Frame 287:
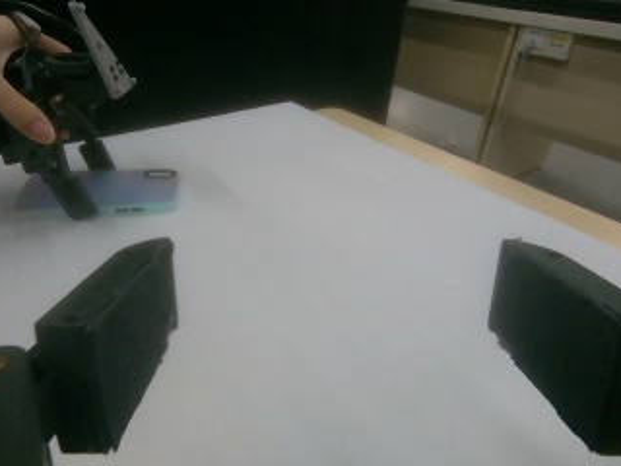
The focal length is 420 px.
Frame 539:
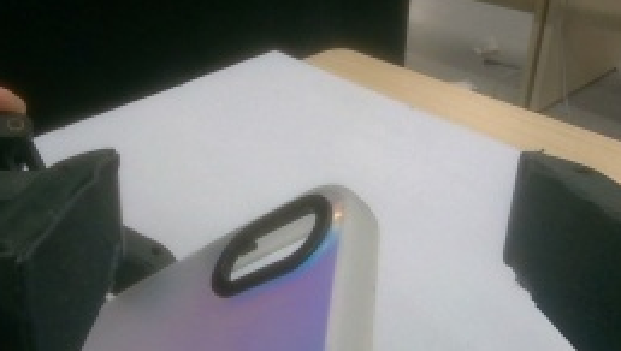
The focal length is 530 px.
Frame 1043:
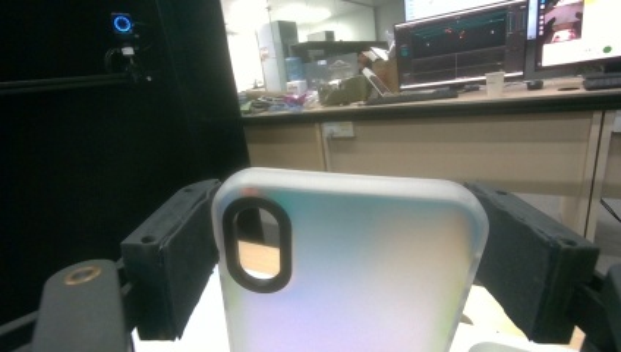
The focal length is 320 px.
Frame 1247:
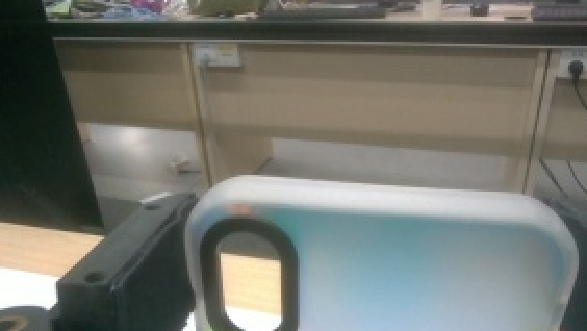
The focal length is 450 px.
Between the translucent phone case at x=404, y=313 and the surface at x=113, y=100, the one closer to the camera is the translucent phone case at x=404, y=313.
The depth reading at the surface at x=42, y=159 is 57.3 inches.
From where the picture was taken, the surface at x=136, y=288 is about 3.0 inches away.
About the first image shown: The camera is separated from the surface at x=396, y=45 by 55.8 inches.
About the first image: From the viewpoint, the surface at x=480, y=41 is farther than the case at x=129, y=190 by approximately 48.4 inches.
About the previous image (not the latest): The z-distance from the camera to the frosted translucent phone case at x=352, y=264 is 3.3 inches.
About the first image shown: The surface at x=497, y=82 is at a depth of 64.5 inches.
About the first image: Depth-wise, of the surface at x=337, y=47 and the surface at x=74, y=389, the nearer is the surface at x=74, y=389.
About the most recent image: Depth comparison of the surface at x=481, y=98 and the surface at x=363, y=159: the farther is the surface at x=363, y=159.
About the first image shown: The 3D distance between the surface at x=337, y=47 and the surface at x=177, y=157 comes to 48.6 inches.
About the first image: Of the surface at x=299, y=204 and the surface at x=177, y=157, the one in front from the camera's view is the surface at x=299, y=204.
